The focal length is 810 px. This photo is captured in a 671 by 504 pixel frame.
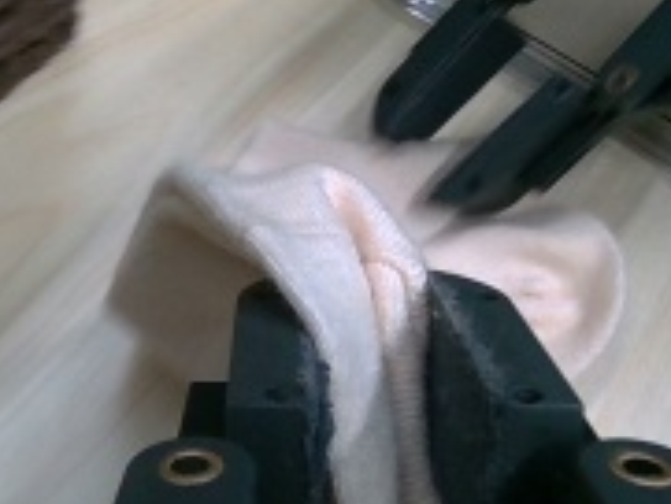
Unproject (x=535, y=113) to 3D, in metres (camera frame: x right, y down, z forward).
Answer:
(0.043, -0.030, 0.177)

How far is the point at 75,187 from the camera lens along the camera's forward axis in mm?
191

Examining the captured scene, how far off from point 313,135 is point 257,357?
0.127m

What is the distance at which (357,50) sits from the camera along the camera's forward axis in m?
0.237

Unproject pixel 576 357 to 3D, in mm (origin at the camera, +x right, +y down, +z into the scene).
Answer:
(53, 24, 180)

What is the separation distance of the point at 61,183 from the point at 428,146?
0.296 ft

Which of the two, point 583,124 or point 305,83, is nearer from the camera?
point 583,124

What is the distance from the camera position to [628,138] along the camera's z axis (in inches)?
9.33

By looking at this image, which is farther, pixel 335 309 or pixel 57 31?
pixel 57 31

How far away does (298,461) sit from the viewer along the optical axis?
0.078 meters

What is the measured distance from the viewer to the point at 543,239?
0.606ft

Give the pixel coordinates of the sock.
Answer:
(354, 242)

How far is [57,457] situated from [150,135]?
8.6cm

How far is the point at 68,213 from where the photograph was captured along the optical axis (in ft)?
0.612

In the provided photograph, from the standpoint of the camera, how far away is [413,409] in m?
0.102

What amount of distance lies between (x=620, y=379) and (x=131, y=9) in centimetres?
16.4

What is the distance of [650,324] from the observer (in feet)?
0.661

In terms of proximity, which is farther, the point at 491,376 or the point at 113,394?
the point at 113,394
